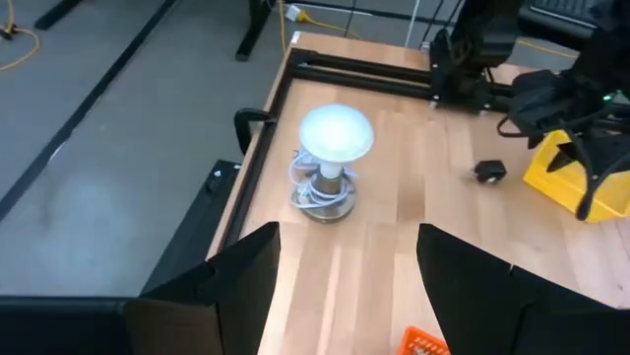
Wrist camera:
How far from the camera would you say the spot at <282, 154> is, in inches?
23 in
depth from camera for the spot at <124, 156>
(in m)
1.64 m
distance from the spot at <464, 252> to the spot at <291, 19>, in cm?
263 cm
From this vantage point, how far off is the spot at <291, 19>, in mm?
2395 mm
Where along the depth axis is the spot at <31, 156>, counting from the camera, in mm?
1614 mm
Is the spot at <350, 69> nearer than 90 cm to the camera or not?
yep
